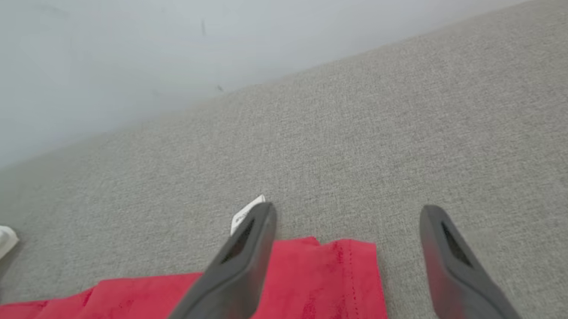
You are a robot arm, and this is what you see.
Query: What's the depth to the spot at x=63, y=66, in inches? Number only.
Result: 22.6
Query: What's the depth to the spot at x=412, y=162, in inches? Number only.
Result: 8.1
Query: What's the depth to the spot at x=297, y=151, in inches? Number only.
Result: 10.1
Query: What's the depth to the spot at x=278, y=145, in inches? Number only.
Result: 10.6
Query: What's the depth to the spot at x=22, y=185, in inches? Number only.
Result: 16.3
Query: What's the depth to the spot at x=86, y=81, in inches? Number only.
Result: 23.2
